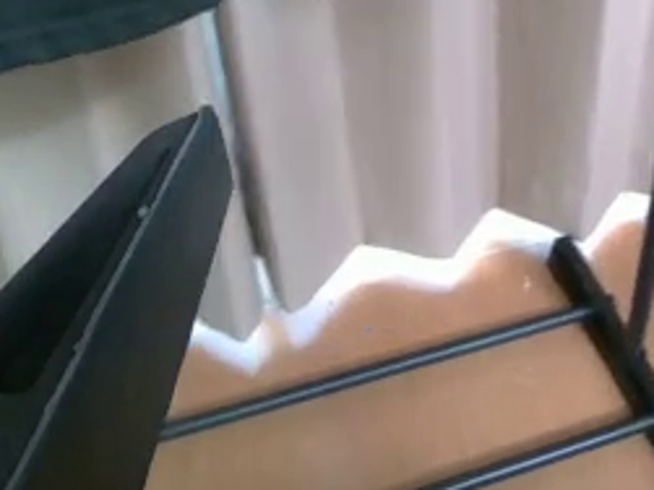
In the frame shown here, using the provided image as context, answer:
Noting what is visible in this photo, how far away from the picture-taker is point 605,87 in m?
0.940

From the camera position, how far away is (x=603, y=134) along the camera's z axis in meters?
0.996

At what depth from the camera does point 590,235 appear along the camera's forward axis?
1.124 meters

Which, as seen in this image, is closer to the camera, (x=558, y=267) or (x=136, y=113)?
(x=136, y=113)

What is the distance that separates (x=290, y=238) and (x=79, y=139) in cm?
24.1

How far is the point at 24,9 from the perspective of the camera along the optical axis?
0.367 meters

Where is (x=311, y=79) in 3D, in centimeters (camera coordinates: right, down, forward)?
(-1.4, -17.4, 89.9)

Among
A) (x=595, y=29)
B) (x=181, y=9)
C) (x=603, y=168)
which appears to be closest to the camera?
(x=181, y=9)

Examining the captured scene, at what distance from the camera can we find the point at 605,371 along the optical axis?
99.3 cm

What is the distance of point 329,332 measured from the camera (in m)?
1.098

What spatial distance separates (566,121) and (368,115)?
239 millimetres

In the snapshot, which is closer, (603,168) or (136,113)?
(136,113)

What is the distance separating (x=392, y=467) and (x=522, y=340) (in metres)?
0.230

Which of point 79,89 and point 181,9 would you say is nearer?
point 181,9

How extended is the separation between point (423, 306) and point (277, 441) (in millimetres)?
253

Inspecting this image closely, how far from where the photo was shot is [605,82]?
0.936 meters

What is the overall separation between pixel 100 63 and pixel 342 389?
0.450 meters

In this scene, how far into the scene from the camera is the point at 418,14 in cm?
84.3

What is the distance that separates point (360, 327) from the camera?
1.099 meters

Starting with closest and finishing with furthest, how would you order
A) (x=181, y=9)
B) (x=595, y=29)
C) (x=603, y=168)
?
(x=181, y=9) < (x=595, y=29) < (x=603, y=168)

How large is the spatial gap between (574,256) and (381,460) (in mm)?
364

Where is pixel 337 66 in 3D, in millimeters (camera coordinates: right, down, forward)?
(13, -194, 925)

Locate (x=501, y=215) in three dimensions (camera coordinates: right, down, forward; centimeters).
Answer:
(24.2, -4.1, 116.0)
